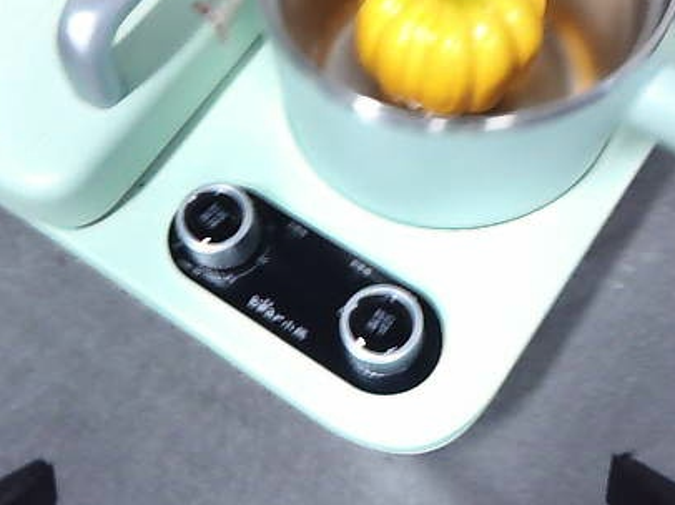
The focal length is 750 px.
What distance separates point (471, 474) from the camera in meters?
0.341

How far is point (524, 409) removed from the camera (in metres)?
0.352

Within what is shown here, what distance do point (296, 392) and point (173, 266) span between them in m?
0.081

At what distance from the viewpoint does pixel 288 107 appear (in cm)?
32.6

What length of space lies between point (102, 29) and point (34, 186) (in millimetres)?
72

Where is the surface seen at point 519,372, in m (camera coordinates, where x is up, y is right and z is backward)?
(-0.058, 0.088, -0.359)

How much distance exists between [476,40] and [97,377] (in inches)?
9.40

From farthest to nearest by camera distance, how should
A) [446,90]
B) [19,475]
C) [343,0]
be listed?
[343,0] > [446,90] > [19,475]

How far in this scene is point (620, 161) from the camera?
33.8cm

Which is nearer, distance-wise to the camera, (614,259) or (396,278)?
(396,278)

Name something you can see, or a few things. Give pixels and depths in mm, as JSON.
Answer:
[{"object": "pumpkin", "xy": [451, 17], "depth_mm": 312}, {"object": "open steamer", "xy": [484, 140], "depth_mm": 263}]

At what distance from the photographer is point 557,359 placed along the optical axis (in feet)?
1.182

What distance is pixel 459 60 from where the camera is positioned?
0.312m

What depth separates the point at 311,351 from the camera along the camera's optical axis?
313mm

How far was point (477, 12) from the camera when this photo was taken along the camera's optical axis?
0.313 meters

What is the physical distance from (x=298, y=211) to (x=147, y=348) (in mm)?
109

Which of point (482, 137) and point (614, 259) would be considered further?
point (614, 259)

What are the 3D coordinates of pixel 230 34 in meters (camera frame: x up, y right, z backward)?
(0.101, -0.050, -0.356)
